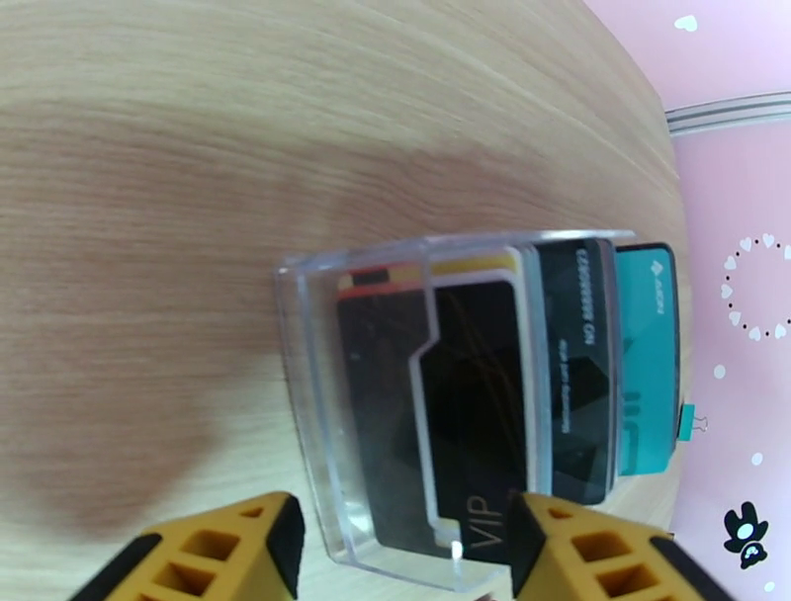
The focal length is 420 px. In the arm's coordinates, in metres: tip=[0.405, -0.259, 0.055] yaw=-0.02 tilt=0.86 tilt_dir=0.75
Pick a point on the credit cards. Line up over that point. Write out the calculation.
Credit cards: at (475, 395)
Spot straight below the gripper: (318, 469)
Offset right in the picture ≈ 0.020 m
Offset up in the picture ≈ 0.027 m
Picture right, in the arm's axes = (cos(yaw), sin(yaw)) = (cos(-0.02), sin(-0.02)) = (1.000, -0.020)
Picture up, in the arm's axes = (-sin(yaw), cos(yaw)) = (0.020, 1.000)
Move = offset right × picture right + offset up × picture up = 0.020 × (1.000, -0.020) + 0.027 × (0.020, 1.000) = (0.021, 0.027) m
Goal = tip + move = (0.405, -0.259) + (0.021, 0.027) = (0.426, -0.232) m
Length of the move = √(0.021² + 0.027²) = 0.034 m
Already lined up (within 0.02 m)? 0.034 ≥ 0.02, so no
